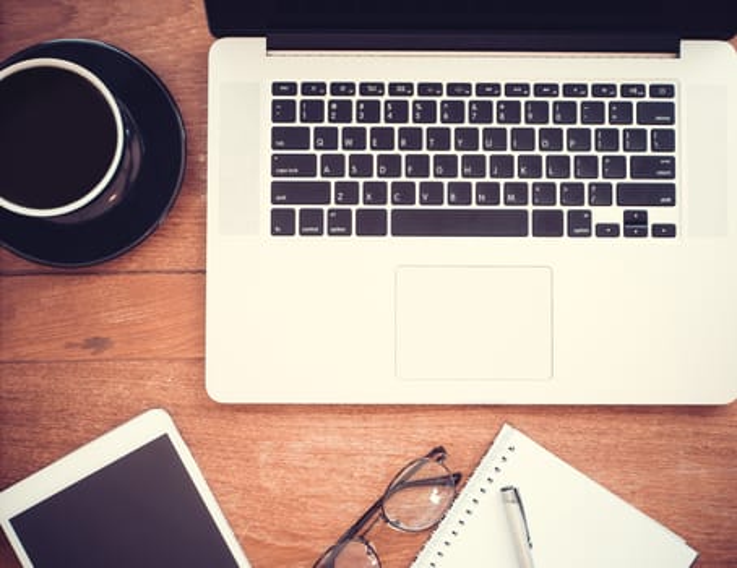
**Question:** What's the depth to the keyboard key at [460, 223]?
**Answer:** 76.2 cm.

**Question:** What's the depth to the surface at [190, 237]?
**Answer:** 79.8 cm.

**Question:** What's the depth to the pen clip at [521, 508]?
**Answer:** 78.4 cm.

**Question:** What's the depth to the laptop trackpad at [474, 322]?
**Answer:** 76.9 cm.

**Question:** What's the depth to the laptop keyboard at [473, 159]?
**Answer:** 76.4 cm.

